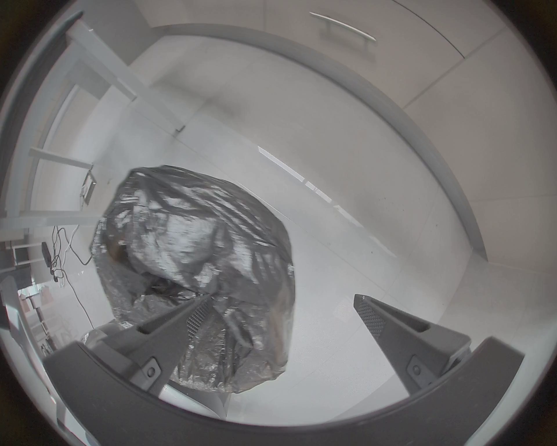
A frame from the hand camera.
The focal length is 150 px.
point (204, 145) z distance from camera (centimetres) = 35.0
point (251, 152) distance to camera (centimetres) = 35.4
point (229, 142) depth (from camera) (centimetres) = 35.2
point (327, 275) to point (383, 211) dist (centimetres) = 23.7
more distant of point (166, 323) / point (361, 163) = point (361, 163)
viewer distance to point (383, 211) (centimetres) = 36.8
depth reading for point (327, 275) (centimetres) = 36.9
